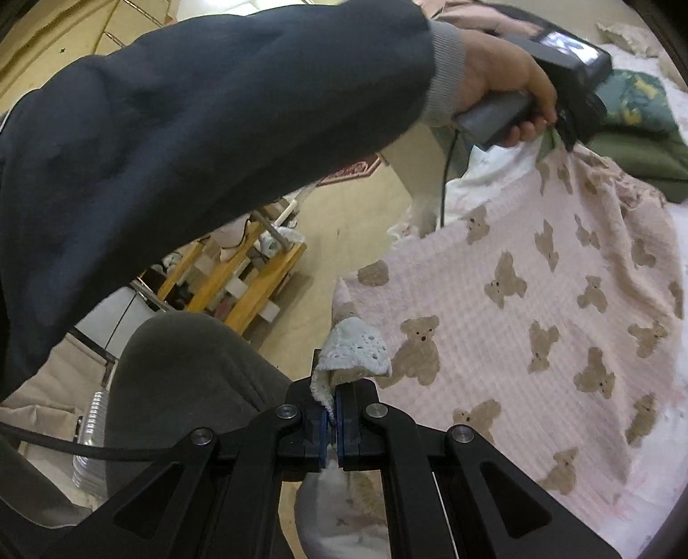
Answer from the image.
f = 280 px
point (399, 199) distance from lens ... 1425 mm
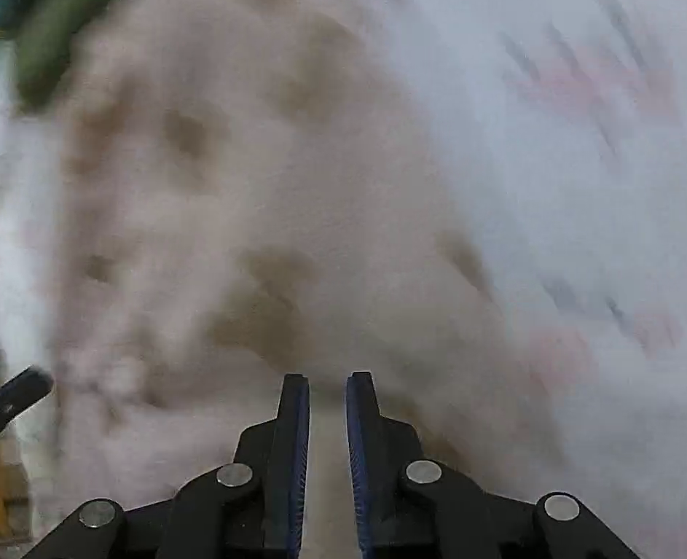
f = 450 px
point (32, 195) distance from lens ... 346 mm
